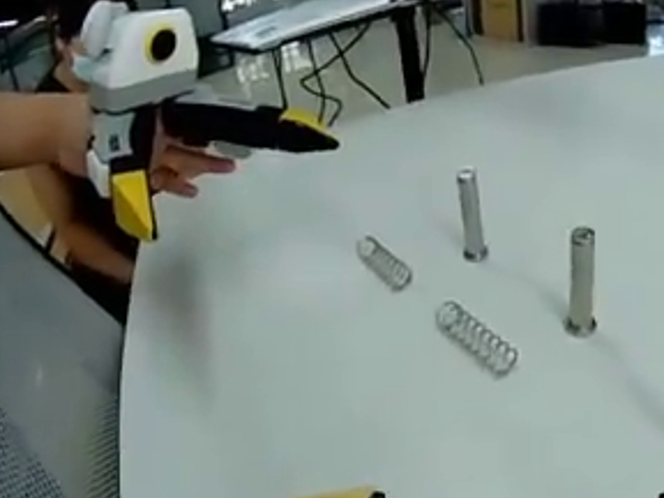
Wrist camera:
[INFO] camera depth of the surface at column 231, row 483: 0.21 meters.
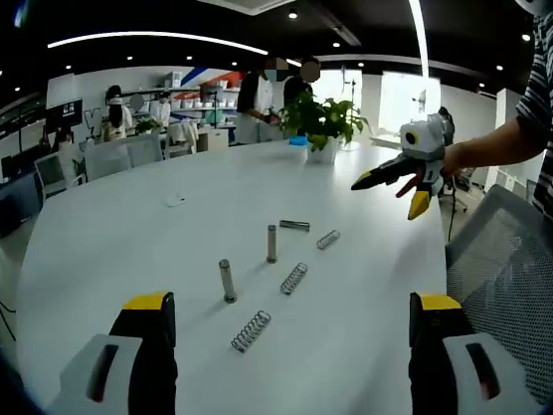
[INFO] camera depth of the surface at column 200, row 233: 0.37 meters.
